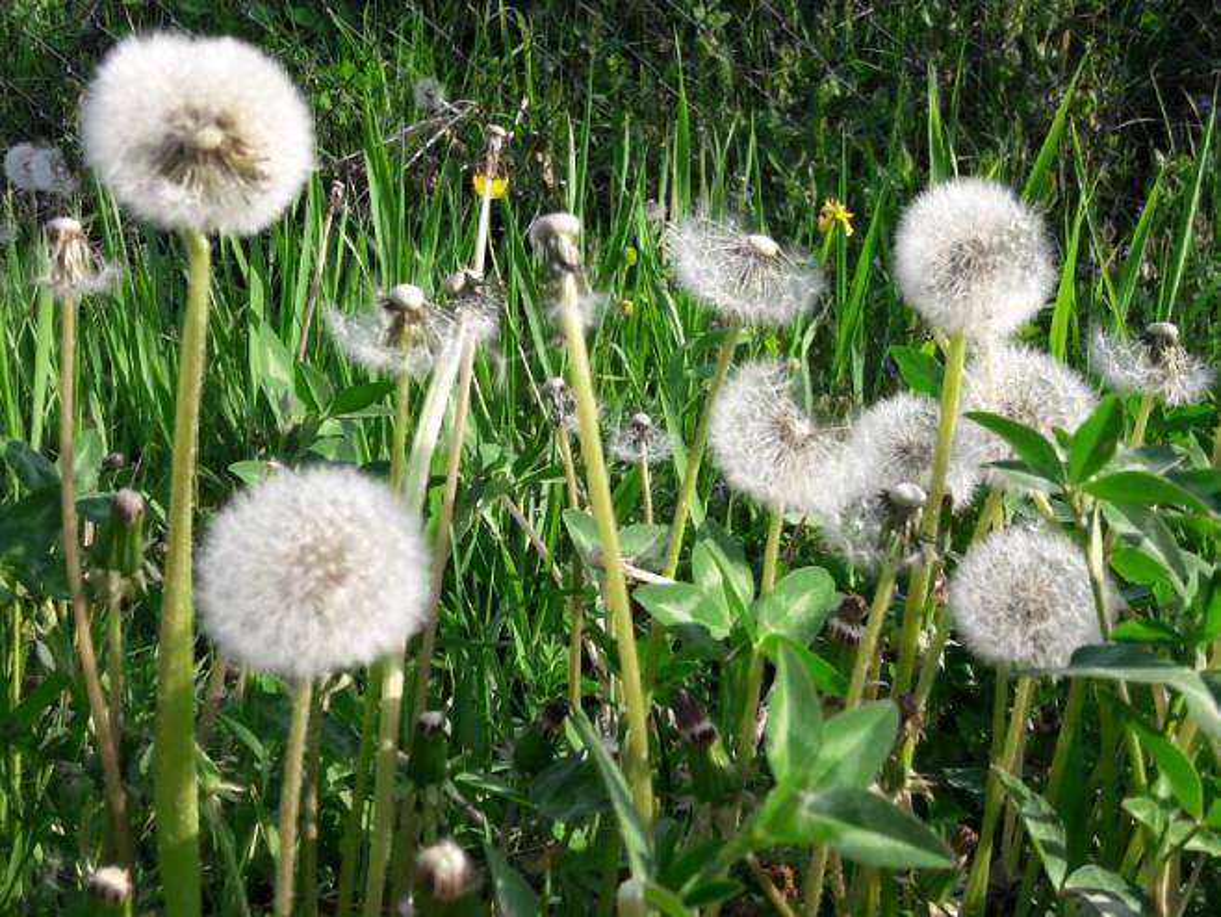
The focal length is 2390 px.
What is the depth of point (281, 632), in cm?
47.8
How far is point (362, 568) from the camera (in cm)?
48.4
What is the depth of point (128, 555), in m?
0.54
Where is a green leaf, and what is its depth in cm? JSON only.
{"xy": [858, 828], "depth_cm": 46.2}
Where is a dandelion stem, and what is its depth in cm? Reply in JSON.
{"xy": [180, 620], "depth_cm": 50.5}
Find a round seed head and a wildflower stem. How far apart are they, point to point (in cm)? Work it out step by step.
Round seed head: pixel (312, 574), depth ≈ 48.1 cm
Wildflower stem: pixel (77, 587), depth ≈ 55.5 cm
Offset across the image ≈ 6.4 cm
Depth offset = 55.5 - 48.1 = 7.4 cm
Total distance = sqrt(offset across the image^2 + depth offset^2) = sqrt(6.4^2 + 7.4^2) = 9.8 cm
